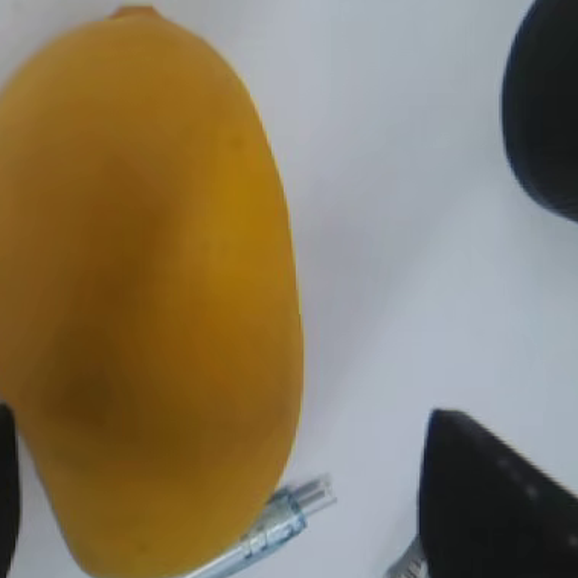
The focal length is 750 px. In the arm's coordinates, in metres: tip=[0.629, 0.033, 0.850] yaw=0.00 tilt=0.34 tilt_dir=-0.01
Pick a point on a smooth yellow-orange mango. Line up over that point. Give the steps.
Smooth yellow-orange mango: pixel (125, 273)
Going straight down, the gripper lands at: (185, 425)
Error right in the image: about -0.010 m
Error up in the image: about 0.030 m
Image right, in the arm's axes = (cos(yaw), sin(yaw)) = (cos(0.00), sin(0.00)) = (1.000, 0.000)
Image up, in the arm's axes = (-sin(yaw), cos(yaw)) = (0.000, 1.000)
Move = error right * image right + error up * image up = -0.010 * (1.000, 0.000) + 0.030 * (0.000, 1.000) = (-0.010, 0.030) m
Goal = tip + move = (0.629, 0.033) + (-0.010, 0.030) = (0.619, 0.063) m
Length of the move = sqrt((-0.010)^2 + 0.030^2) = 0.032 m
Already lined up (within 0.02 m)? 0.032 >= 0.02, so no
